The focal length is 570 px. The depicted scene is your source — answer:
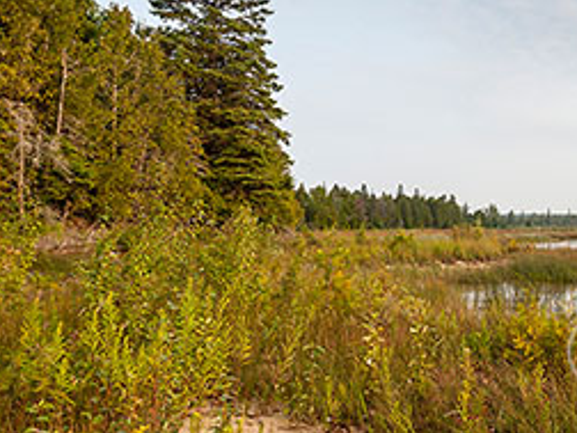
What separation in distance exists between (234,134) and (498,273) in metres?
14.7

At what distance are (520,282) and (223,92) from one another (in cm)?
1830

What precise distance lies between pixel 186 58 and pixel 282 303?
2555 centimetres

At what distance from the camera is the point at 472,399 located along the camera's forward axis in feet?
17.1

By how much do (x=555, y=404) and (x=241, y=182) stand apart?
25.3 meters

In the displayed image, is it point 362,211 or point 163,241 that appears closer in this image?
point 163,241

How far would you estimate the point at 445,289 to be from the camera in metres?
13.3

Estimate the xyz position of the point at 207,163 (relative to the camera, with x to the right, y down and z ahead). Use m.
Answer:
(-3.17, -2.62, 29.96)

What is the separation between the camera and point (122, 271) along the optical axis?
6.60m

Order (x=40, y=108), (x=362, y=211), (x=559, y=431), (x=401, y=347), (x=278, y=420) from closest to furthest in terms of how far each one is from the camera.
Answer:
(x=559, y=431) < (x=278, y=420) < (x=401, y=347) < (x=40, y=108) < (x=362, y=211)

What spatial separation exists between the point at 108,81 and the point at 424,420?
2794 centimetres

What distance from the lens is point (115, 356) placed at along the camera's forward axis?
15.2ft

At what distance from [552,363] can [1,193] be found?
23452 mm

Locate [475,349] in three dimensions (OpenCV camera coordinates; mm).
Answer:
(2427, 1715, 6964)

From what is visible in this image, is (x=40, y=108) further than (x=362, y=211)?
No

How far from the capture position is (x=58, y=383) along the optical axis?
4.62 meters

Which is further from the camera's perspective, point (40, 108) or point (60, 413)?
point (40, 108)

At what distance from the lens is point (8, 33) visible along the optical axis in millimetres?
26324

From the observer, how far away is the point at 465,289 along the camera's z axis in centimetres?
1819

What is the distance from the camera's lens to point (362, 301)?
8.14 m

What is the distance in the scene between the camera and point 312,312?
7.49m

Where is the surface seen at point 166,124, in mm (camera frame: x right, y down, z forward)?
(-4408, -3922, 26524)

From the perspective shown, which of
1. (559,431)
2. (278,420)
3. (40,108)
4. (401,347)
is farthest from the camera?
(40,108)
